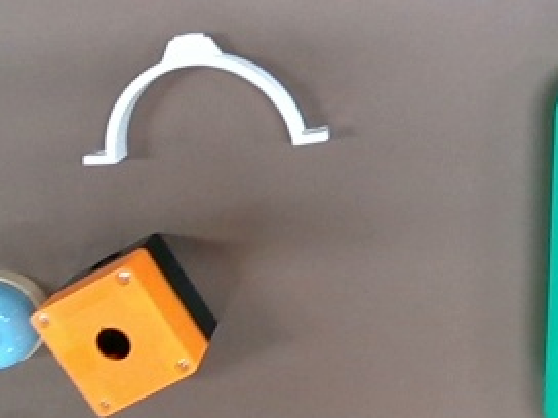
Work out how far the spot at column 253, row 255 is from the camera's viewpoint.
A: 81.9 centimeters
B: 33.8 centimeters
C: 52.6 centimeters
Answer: C: 52.6 centimeters
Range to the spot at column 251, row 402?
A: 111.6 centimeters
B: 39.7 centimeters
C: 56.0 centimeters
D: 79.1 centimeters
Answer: C: 56.0 centimeters
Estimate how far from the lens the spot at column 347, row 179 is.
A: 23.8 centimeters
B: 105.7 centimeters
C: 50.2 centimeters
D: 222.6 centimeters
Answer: C: 50.2 centimeters
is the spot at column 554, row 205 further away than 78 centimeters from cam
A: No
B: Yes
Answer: A: No
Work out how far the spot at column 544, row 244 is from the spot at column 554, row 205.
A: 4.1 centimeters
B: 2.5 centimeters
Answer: A: 4.1 centimeters
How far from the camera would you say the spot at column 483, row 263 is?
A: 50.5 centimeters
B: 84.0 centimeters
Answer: A: 50.5 centimeters
